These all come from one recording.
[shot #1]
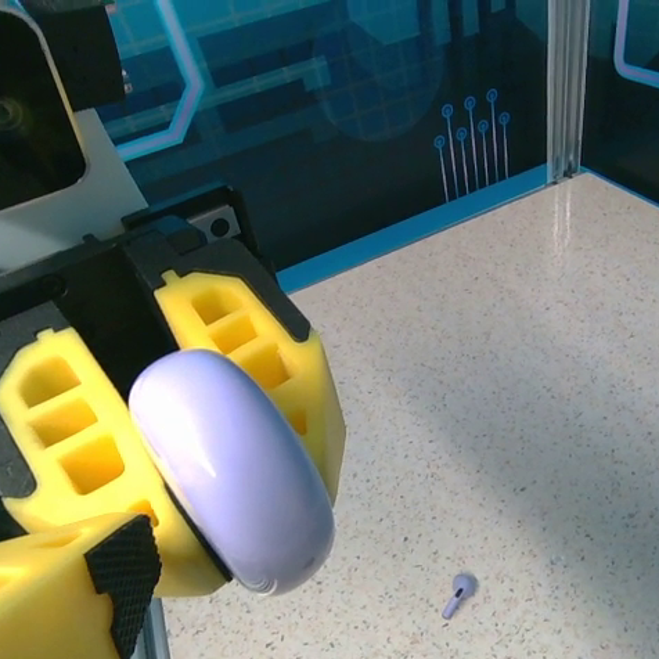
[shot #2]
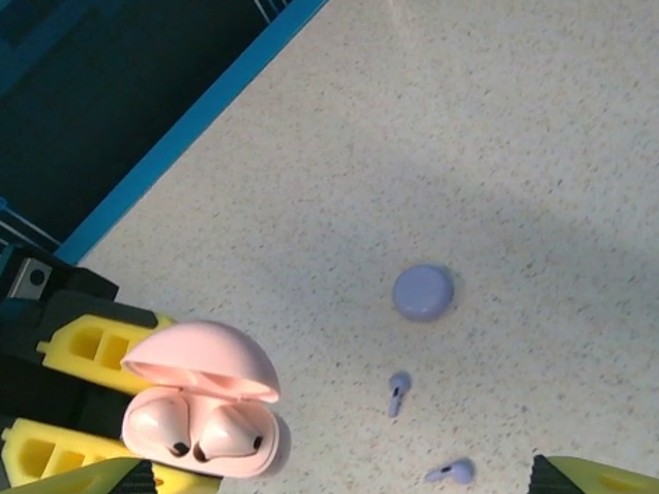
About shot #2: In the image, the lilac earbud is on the right.
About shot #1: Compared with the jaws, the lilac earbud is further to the right in the image.
